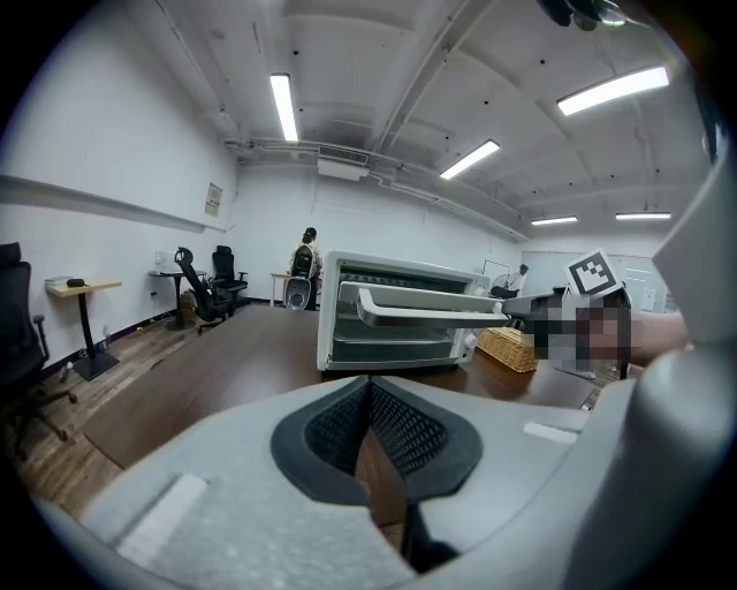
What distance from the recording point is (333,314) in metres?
0.328

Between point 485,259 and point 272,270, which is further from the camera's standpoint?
point 485,259

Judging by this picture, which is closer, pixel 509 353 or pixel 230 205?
pixel 509 353

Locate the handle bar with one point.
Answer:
(427,316)

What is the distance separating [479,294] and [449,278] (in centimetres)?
9.5

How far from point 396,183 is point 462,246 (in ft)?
8.273

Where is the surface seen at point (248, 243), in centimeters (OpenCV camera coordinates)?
(-252.9, -106.1, 318.8)

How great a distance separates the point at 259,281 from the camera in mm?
3391

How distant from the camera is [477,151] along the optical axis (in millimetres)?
1786

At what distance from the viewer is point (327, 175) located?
10.976 feet

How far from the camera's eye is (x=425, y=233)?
4.088m

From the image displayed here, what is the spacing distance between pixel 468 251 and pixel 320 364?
5.245 meters

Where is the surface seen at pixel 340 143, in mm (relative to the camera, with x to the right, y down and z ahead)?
(-556, -3064, 2866)

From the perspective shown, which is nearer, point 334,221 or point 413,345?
point 413,345

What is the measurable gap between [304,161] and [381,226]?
227.1 centimetres

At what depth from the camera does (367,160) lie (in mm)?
3020

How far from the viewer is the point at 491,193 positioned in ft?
12.152

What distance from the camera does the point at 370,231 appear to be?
12.377 feet
